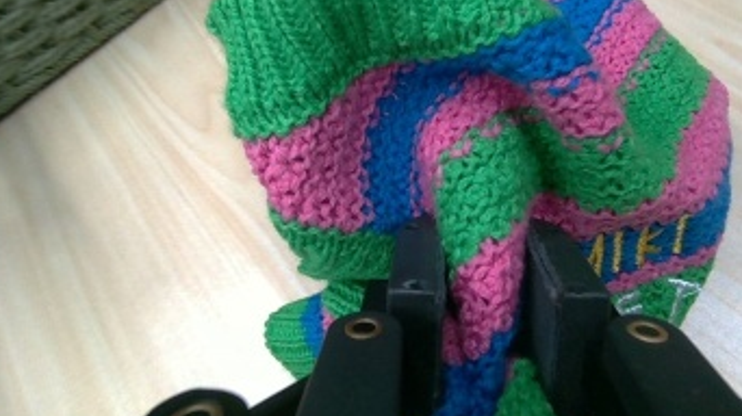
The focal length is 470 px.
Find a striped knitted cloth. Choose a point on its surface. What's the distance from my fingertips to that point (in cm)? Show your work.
Where the fingertips would meet: at (468, 246), depth ≈ 11.2 cm
Striped knitted cloth: at (471, 92), depth ≈ 8.9 cm
Forward = object depth - fingertip depth = 8.9 - 11.2 = -2.3 cm
Right of the fingertips ≈ -0.1 cm
Down from the fingertips ≈ -3.1 cm
Total distance = sqrt(forward^2 + right^2 + down^2) = sqrt((-2.3)^2 + (-0.1)^2 + (-3.1)^2) = 3.9 cm
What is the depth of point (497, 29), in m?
0.078
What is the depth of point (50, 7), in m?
0.248
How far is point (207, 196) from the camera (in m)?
0.219
